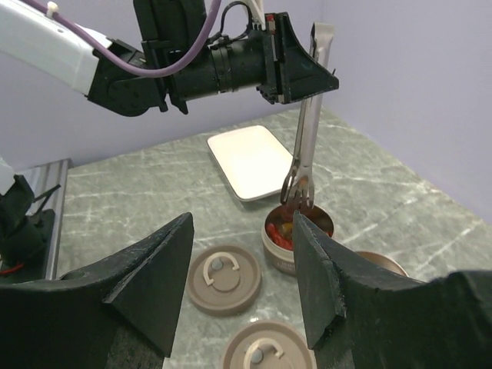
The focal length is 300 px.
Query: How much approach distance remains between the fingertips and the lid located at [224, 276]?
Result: 10.0 centimeters
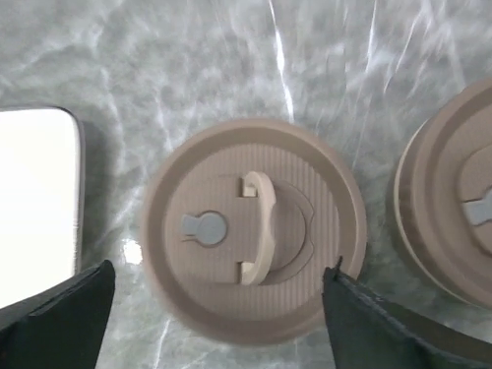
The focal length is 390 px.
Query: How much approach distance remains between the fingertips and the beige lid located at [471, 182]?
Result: 4.7 centimeters
